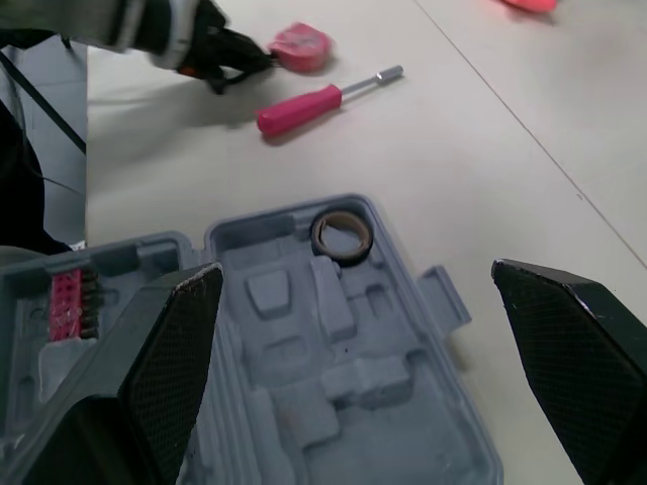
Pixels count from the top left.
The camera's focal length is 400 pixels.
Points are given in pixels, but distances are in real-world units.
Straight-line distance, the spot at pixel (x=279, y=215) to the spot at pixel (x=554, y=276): 0.214m.
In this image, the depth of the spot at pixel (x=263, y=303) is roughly 0.250m.
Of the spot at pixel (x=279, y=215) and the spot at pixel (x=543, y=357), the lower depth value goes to the spot at pixel (x=543, y=357).
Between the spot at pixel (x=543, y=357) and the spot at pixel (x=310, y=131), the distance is 0.305m.
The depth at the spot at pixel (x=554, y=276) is 0.079m.
